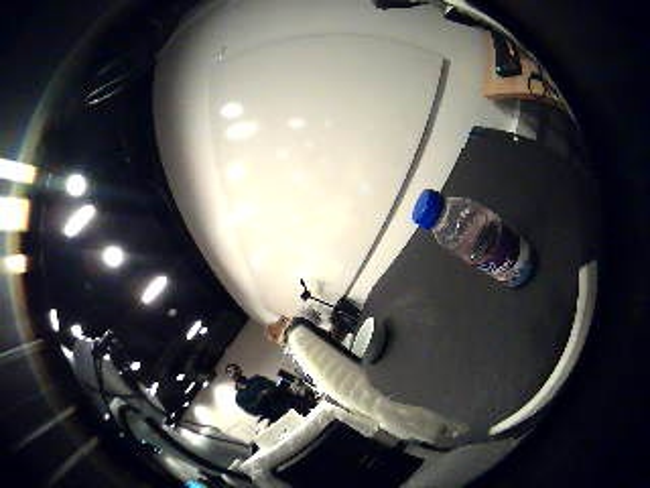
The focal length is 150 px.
Query: The spot at <269, 247> or the spot at <374, 346>, which one's closer?
Result: the spot at <374, 346>
Query: What's the distance from my viewpoint to the spot at <230, 169>? Roughly is fine. Don't use digits.
Result: ninety-seven centimetres
Query: Depth reading at the spot at <364, 155>? Roughly is fine. Don't use digits.
Result: fifty-eight centimetres
Query: Let me know the depth of the spot at <449, 303>. Roughly is fine. Don't use digits.
Result: twenty-five centimetres
Query: Measure the spot at <374, 346> to the spot at <258, 314>, straight line. Roughly is fine. Don't use digits.
Result: four hundred sixty-two centimetres
Query: How far back from the spot at <425, 245> is the spot at <258, 314> along the optical axis? Roughly is fine. Don't use digits.
Result: three hundred sixty-six centimetres
Query: So how far is the spot at <230, 169> from the spot at <449, 303>? Roughly is fine. Don't use digits.
Result: one hundred thirty-four centimetres
